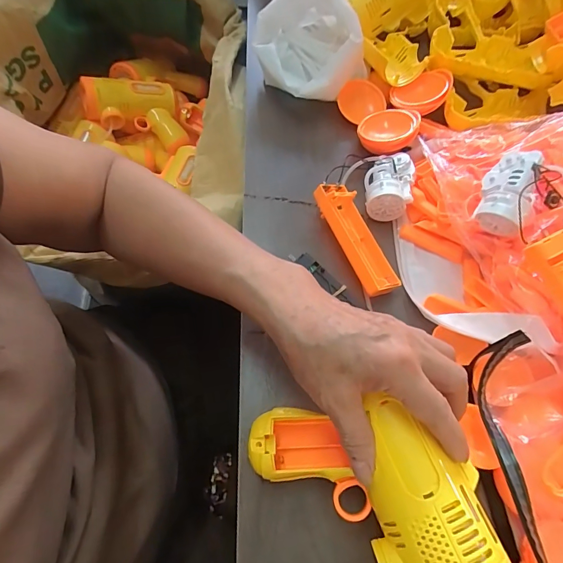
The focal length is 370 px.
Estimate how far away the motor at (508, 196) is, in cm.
30.4
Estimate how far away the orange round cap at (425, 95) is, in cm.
41.1
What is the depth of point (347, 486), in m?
0.24
